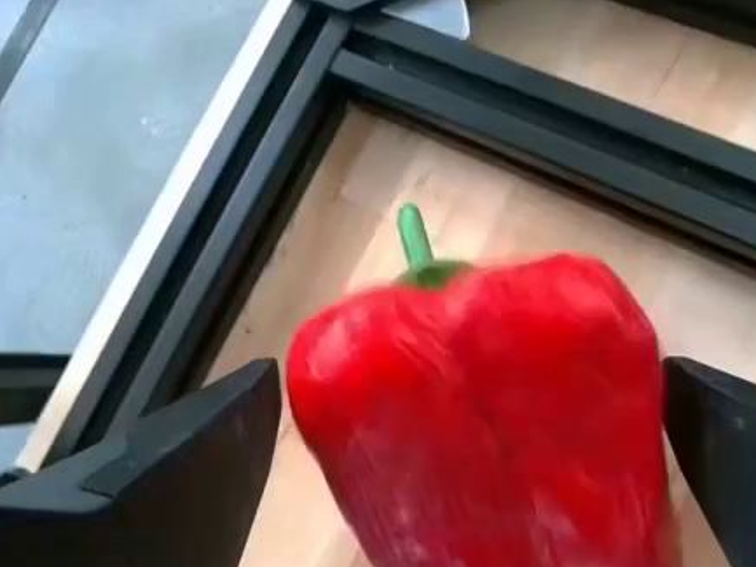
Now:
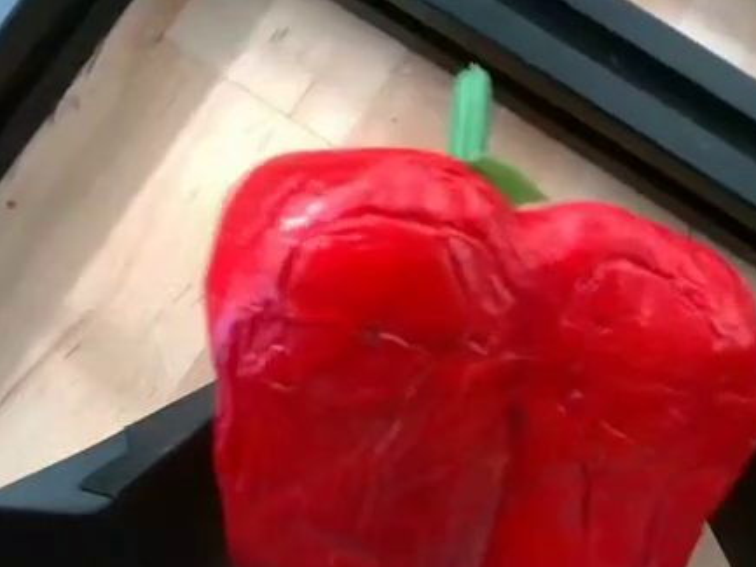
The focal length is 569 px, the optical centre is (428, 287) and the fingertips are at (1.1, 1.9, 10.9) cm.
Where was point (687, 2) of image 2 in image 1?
[745, 102]
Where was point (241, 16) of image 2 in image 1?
[392, 172]
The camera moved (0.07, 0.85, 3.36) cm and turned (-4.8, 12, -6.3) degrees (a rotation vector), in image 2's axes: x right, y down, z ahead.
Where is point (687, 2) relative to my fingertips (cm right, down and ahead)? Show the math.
In image 1: (745, 102)
Lens distortion: small
Without the rotation = (745, 102) rotated by (4.8, -12, 6.3) degrees = (629, 95)
Disparity in y = 95 - 2 = 93 px
Pixels from centre = 95 - 287 = -192 px
Depth = (focal length · move down - pixels from centre · move ahead) / disparity = (569 · 0.85 - (-192) · 3.36) / 93 = (483.65 - (-645.12)) / 93 = 1128.77 / 93 = 12.1 cm
Right of the camera = (x - centre x) · depth / focal length = (687 - 428) · 12.1 / 569 = 5.5 cm
Down from the camera = (y - centre y) · depth / focal length = (2 - 287) · 12.1 / 569 = -6.1 cm
From the fingertips = (right, down, depth) - fingertips = (5.5, -6.1, 12.1) - (1.1, 1.9, 10.9) = (4.4, -8.0, 1.2) cm
Is that point where the fingertips would close? no
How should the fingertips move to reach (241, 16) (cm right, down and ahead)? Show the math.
In image 1: (392, 172)
Lens distortion: small
Without the rotation = (392, 172) rotated by (4.8, -12, 6.3) degrees = (284, 106)
Disparity in y = 106 - 16 = 90 px
Pixels from centre = 106 - 287 = -181 px
Depth = (focal length · move down - pixels from centre · move ahead) / disparity = (569 · 0.85 - (-181) · 3.36) / 90 = (483.65 - (-608.16)) / 90 = 1091.81 / 90 = 12.1 cm
Right of the camera = (x - centre x) · depth / focal length = (241 - 428) · 12.1 / 569 = -4.0 cm
Down from the camera = (y - centre y) · depth / focal length = (16 - 287) · 12.1 / 569 = -5.8 cm
From the fingertips = (right, down, depth) - fingertips = (-4.0, -5.8, 12.1) - (1.1, 1.9, 10.9) = (-5.1, -7.7, 1.2) cm
Is that point where the fingertips would close? no
